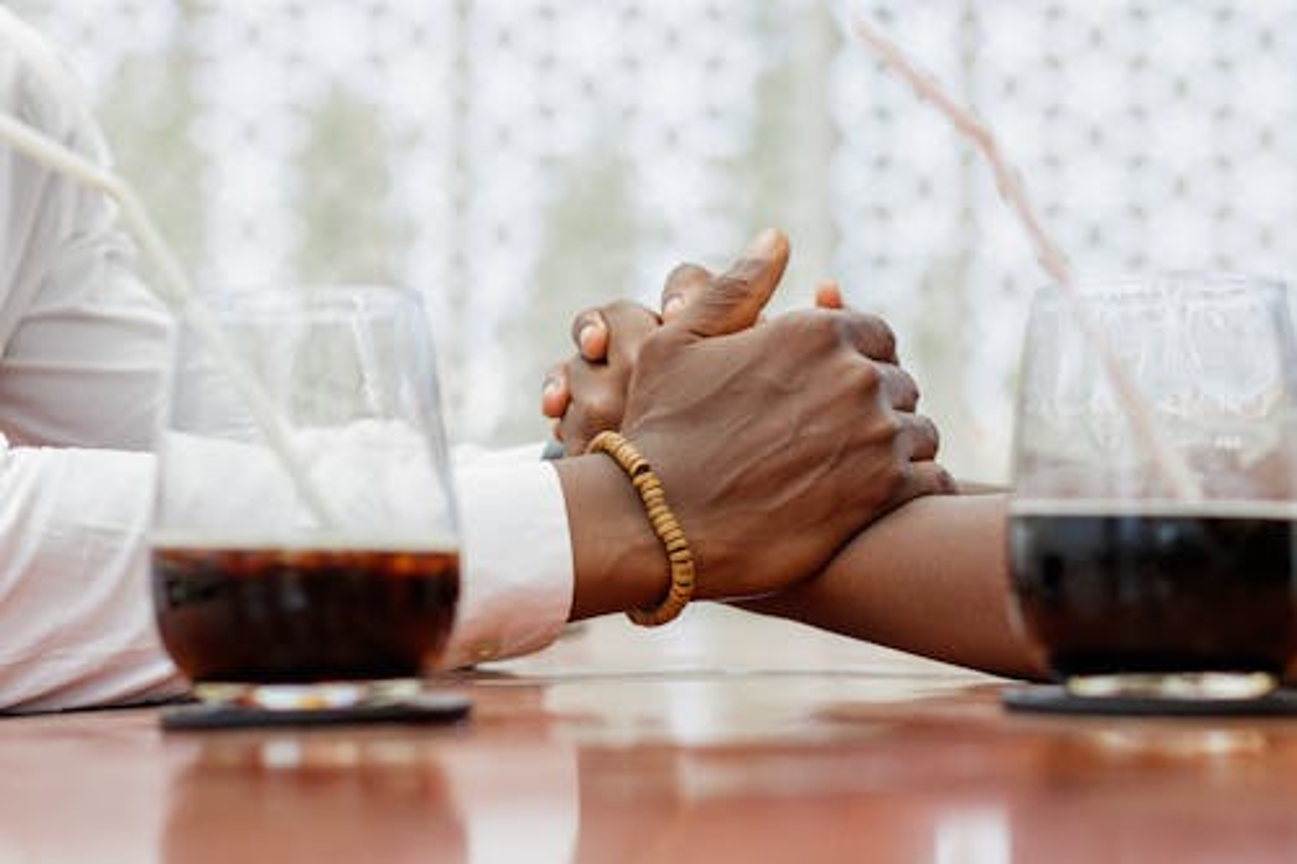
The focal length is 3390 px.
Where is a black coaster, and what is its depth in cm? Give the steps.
Position in the image: (317, 714)
Endpoints: (162, 720), (470, 707)
Apparent size = sqrt((470 - 162)^2 + (720 - 707)^2) = 308 px
Physical size: about 8.7 cm
Distance = focal length * physical size / apparent size = 3390 * 8.7 / 308 = 95.8 cm
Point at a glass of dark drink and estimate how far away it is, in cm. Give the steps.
Position in the image: (307, 502)
Endpoints: (297, 709), (307, 289)
Apparent size = sqrt((307 - 297)^2 + (709 - 289)^2) = 420 px
Physical size: about 11.8 cm
Distance = focal length * physical size / apparent size = 3390 * 11.8 / 420 = 95.2 cm
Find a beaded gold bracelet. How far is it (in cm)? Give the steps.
Position in the image: (657, 522)
Endpoints: (613, 432), (678, 613)
Apparent size = sqrt((678 - 613)^2 + (613 - 432)^2) = 192 px
Physical size: about 7.4 cm
Distance = focal length * physical size / apparent size = 3390 * 7.4 / 192 = 130.7 cm
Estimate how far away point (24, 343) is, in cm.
171.3
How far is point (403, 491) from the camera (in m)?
0.954
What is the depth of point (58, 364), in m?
1.719
